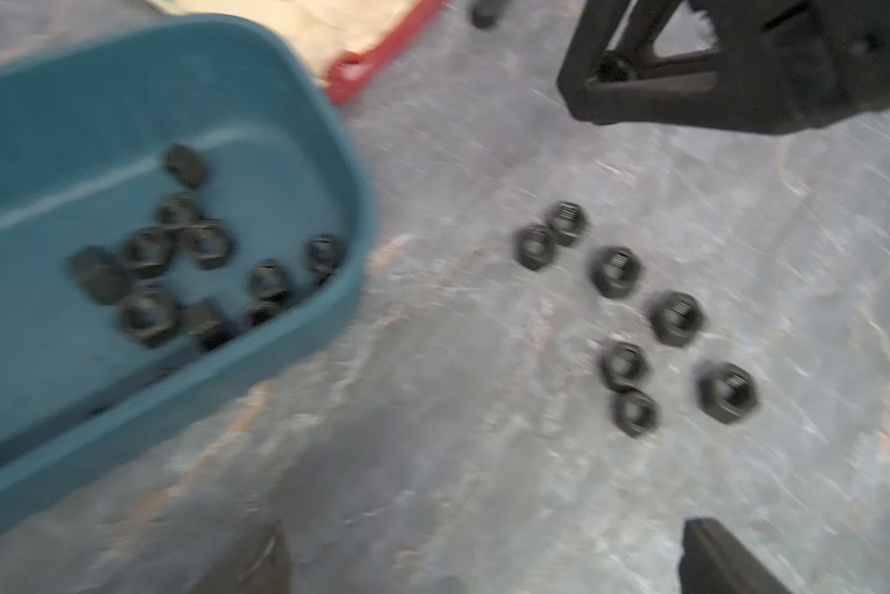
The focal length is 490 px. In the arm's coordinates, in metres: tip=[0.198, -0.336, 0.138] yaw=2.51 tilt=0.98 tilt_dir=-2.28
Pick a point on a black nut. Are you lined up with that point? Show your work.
Black nut: at (98, 271)
Going straight down, the gripper lands at: (444, 551)
Error right in the image ≈ -0.159 m
Error up in the image ≈ 0.103 m
Image right, in the arm's axes = (cos(yaw), sin(yaw)) = (cos(2.51), sin(2.51)) = (-0.807, 0.590)
Image up, in the arm's axes = (-sin(yaw), cos(yaw)) = (-0.590, -0.807)
Move = error right × image right + error up × image up = -0.159 × (-0.807, 0.590) + 0.103 × (-0.590, -0.807) = (0.068, -0.177) m
New position = tip + move = (0.198, -0.336) + (0.068, -0.177) = (0.266, -0.513) m
Length of the move = √(0.068² + (-0.177)²) = 0.190 m
Lined up (within 0.02 m)? 0.190 ≥ 0.02, so no
